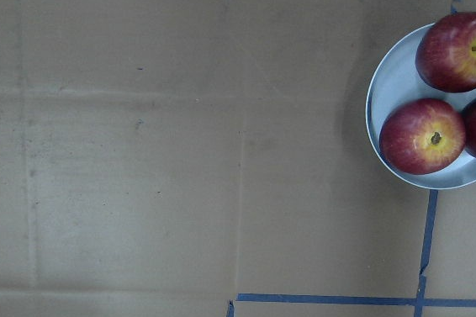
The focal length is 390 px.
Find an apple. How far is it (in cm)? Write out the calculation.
Pixel: (450, 53)
Edge pixels: (450, 14), (450, 92)
Size in the image = 92 − 14 = 78 px
True size ≈ 7.6 cm
Distance = focal length × true size / size in the image = 390 × 7.6 / 78 = 38.0 cm
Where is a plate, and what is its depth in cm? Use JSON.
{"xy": [396, 84], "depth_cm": 44.2}
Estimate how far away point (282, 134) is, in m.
0.455
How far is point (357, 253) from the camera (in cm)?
48.0
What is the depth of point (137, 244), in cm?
47.4
